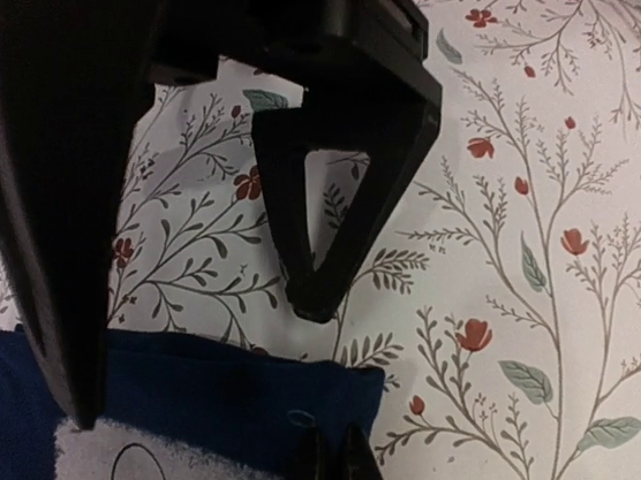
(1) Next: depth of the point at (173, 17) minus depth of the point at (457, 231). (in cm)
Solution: -7.1
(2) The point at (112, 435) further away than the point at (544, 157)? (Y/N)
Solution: N
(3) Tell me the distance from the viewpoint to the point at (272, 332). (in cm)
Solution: 14.9
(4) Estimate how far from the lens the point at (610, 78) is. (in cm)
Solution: 15.8
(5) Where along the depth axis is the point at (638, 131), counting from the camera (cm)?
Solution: 14.4
